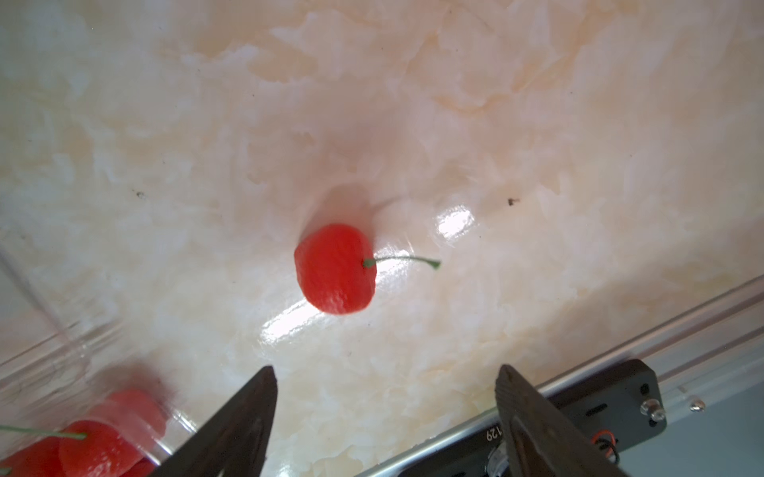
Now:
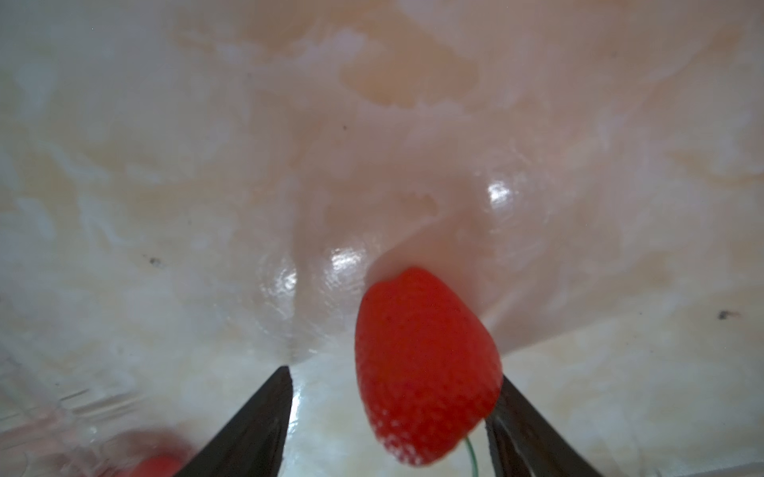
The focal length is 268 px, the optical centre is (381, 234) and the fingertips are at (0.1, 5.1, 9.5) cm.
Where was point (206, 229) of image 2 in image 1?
[174, 167]
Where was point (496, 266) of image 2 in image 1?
[359, 177]
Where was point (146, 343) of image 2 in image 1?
[129, 268]
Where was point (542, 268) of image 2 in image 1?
[387, 176]
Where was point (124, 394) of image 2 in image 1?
[107, 324]
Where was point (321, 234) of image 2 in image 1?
[247, 164]
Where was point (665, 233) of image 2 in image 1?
[450, 146]
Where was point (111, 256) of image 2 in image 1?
[110, 193]
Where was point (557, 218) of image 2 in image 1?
[384, 141]
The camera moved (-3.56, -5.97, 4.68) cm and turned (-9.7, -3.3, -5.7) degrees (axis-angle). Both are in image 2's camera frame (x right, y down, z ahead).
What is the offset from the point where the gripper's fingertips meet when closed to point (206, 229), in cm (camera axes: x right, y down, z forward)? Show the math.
Same point in image 1: (174, 167)
Lens distortion: small
With the camera's turn undone = (174, 167) rotated by (9.7, 3.3, 5.7) degrees = (195, 100)
Shift in y = 100 - 229 = -129 px
Pixels from centre = 100 - 234 = -134 px
Depth = (focal length × move down - pixels from centre × move ahead) / shift = (268 × (-5.97) - (-134) × 4.68) / (-129) = (-1599.96 - (-627.12)) / (-129) = -972.84 / (-129) = 7.5 cm
Right of the camera = (x - centre x) × depth / focal length = (206 - 381) × 7.5 / 268 = -4.9 cm
Down from the camera = (y - centre y) × depth / focal length = (229 - 234) × 7.5 / 268 = -0.1 cm
From the fingertips = (right, down, depth) - fingertips = (-4.9, -0.1, 7.5) - (0.1, 5.1, 9.5) = (-5.0, -5.2, -2.0) cm
Would closing now pinch that exact spot? no
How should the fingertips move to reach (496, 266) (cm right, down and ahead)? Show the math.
Same point in image 1: (359, 177)
Lens distortion: small
With the camera's turn undone = (359, 177) rotated by (9.7, 3.3, 5.7) degrees = (382, 126)
Shift in y = 126 - 266 = -140 px
Pixels from centre = 126 - 234 = -108 px
Depth = (focal length × move down - pixels from centre × move ahead) / shift = (268 × (-5.97) - (-108) × 4.68) / (-140) = (-1599.96 - (-505.44)) / (-140) = -1094.52 / (-140) = 7.8 cm
Right of the camera = (x - centre x) × depth / focal length = (496 - 381) × 7.8 / 268 = 3.3 cm
Down from the camera = (y - centre y) × depth / focal length = (266 - 234) × 7.8 / 268 = 0.9 cm
From the fingertips = (right, down, depth) - fingertips = (3.3, 0.9, 7.8) - (0.1, 5.1, 9.5) = (3.2, -4.2, -1.7) cm
Would closing now pinch that exact spot? no
